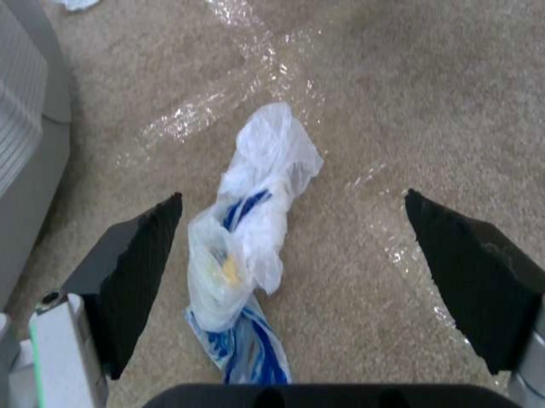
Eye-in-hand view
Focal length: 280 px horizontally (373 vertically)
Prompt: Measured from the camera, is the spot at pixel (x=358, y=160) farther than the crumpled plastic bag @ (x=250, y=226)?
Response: Yes.

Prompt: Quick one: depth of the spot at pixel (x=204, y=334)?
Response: 19.3 centimetres.

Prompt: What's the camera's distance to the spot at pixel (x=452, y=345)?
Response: 17.9 centimetres.

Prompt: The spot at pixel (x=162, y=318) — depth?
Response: 20.9 centimetres.

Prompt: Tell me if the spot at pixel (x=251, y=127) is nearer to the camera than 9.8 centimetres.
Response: No.

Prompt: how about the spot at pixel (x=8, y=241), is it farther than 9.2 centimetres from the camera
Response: Yes.

